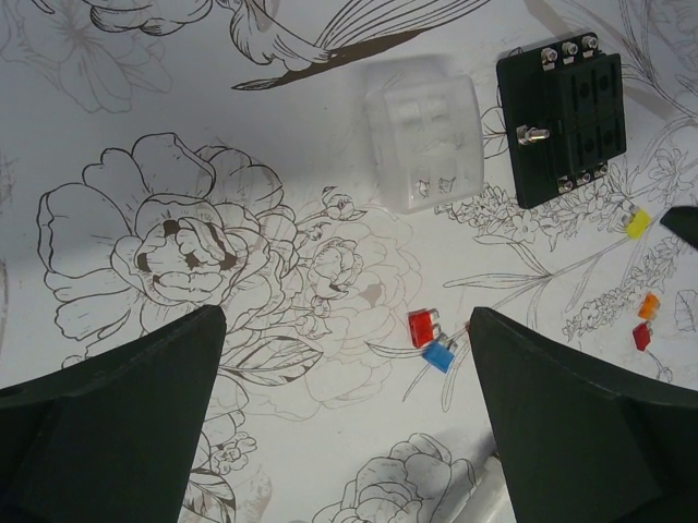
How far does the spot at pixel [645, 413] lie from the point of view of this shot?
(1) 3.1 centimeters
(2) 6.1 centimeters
(2)

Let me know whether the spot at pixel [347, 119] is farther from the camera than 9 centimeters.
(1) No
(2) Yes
(2)

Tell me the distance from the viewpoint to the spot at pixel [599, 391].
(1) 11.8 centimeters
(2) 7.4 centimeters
(2)

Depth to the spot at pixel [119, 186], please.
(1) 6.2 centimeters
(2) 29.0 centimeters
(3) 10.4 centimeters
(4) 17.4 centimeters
(4)

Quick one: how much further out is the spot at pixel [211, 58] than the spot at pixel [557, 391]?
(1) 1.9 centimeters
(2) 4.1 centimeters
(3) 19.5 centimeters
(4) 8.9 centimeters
(4)

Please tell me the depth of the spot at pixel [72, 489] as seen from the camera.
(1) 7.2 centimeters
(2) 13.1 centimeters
(1)

